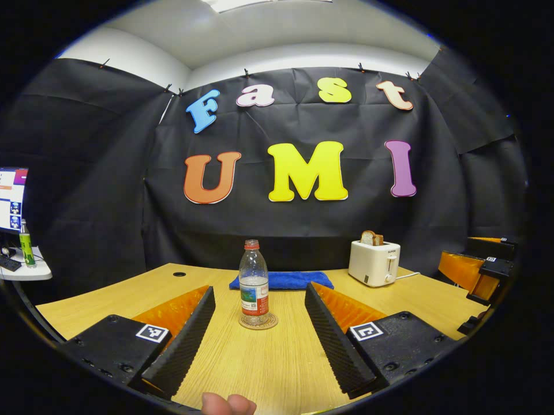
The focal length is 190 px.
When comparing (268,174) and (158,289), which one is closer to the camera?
(158,289)

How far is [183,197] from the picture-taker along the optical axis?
0.808 metres

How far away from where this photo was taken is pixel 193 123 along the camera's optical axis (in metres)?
0.928

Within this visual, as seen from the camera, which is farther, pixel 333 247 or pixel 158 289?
pixel 333 247

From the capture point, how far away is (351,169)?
0.770 m

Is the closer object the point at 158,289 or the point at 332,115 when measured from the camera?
the point at 158,289

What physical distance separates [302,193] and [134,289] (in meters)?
0.744

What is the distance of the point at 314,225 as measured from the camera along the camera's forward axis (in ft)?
2.444

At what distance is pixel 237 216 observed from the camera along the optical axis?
0.763 meters

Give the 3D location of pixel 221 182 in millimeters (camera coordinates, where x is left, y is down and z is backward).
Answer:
(250, -132, -808)

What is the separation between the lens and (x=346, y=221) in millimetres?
741

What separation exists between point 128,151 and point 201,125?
455 mm

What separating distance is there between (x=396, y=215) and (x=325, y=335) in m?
0.828

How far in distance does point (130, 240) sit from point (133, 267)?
162 mm

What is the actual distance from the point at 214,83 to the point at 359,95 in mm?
968

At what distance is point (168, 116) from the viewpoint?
3.095ft

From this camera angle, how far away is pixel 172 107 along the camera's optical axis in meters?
0.963

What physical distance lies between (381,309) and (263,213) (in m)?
0.588

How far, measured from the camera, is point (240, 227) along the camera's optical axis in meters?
0.753

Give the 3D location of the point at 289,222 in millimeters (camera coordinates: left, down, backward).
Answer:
(-51, 70, -746)

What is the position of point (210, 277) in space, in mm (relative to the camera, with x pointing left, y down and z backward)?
(247, 300, -615)
